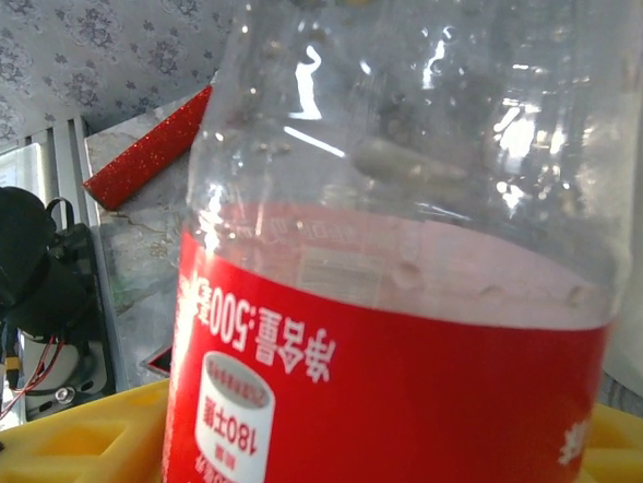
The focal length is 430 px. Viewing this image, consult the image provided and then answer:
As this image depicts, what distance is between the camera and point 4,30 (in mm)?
484

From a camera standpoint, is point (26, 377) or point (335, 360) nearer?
point (335, 360)

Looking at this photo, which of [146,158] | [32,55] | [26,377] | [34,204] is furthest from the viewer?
[32,55]

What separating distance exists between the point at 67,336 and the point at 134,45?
0.384 m

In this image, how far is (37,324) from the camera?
36.0 cm

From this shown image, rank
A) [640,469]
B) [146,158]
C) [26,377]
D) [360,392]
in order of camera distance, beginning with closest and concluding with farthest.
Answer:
[360,392] → [640,469] → [26,377] → [146,158]

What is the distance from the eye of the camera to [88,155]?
0.537 meters

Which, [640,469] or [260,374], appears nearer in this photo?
[260,374]

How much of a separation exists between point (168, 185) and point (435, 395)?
0.490 m

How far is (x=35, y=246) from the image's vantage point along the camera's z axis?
319mm

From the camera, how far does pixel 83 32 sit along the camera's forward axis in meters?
0.519

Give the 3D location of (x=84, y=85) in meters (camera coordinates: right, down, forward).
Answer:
(-0.317, -0.208, 0.565)

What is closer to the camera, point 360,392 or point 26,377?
point 360,392

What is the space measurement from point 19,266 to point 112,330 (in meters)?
0.108

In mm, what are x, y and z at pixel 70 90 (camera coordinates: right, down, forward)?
(-334, -201, 561)

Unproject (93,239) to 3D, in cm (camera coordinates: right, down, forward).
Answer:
(-24.4, -0.2, 45.5)

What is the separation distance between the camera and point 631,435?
6.4cm

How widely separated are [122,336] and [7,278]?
112mm

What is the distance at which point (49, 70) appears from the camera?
21.02 inches

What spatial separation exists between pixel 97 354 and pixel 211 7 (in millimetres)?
454

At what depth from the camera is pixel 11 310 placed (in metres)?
0.334

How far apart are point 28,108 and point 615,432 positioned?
0.683m

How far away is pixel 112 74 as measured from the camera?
1.870ft
